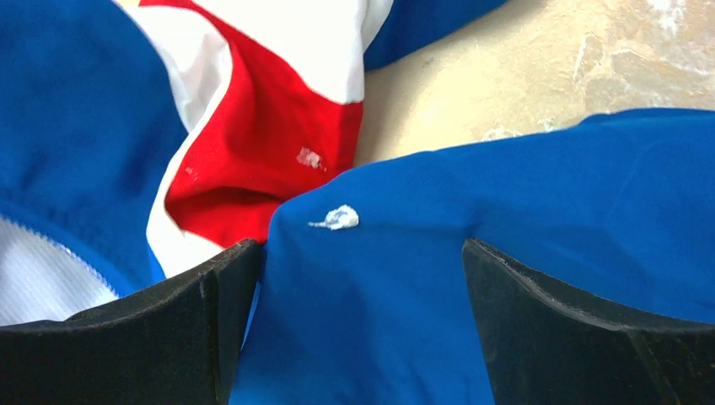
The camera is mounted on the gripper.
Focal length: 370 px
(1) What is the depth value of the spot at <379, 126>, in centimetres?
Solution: 21.9
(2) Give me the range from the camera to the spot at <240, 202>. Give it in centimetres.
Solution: 17.8
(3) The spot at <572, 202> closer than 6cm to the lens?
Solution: No
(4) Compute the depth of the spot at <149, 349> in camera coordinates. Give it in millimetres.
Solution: 73
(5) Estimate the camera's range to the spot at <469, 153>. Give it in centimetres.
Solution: 13.9
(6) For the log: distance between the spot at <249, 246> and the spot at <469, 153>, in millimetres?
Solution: 90
